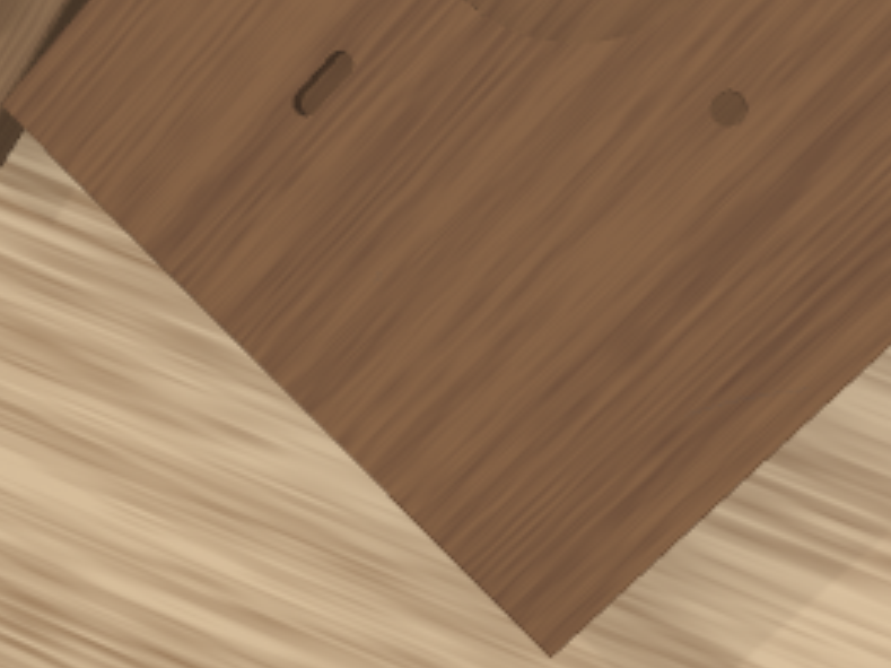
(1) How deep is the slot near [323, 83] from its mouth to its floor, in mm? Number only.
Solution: 5
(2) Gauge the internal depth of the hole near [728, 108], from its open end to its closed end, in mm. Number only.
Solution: 4
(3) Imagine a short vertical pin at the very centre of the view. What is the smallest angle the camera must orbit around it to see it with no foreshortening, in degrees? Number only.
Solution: 77
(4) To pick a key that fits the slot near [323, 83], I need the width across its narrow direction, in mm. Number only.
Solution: 4
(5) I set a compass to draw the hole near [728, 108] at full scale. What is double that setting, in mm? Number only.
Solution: 5
